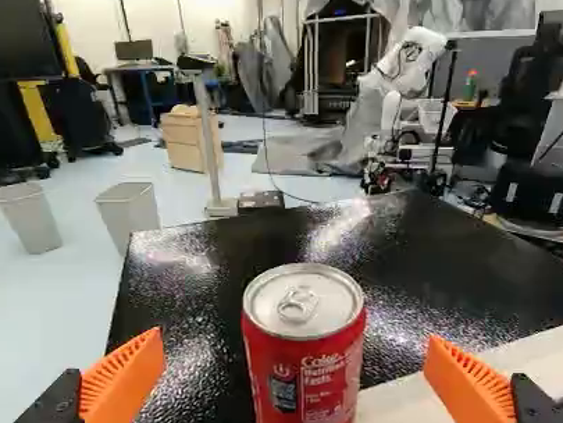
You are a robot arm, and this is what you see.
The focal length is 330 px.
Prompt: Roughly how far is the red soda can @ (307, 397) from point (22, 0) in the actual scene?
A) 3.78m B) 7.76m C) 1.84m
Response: A)

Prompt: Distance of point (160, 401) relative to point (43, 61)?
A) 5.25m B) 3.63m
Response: B)

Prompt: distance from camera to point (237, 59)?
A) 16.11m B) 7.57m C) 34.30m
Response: B)

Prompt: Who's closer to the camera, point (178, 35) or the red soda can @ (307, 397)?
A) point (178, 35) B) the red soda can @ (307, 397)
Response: B)

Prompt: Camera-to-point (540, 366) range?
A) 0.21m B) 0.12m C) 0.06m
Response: A)

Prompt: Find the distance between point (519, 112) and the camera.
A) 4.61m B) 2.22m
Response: B)

